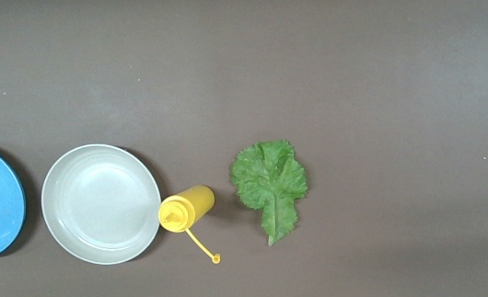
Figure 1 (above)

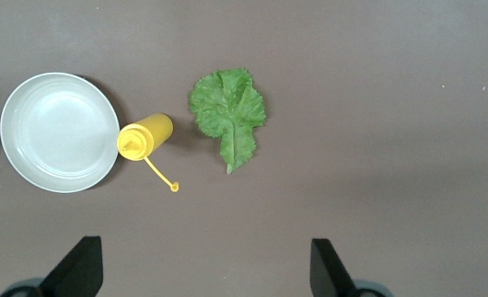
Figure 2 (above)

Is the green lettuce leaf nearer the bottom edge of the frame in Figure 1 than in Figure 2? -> yes
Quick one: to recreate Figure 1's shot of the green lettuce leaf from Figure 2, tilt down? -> no
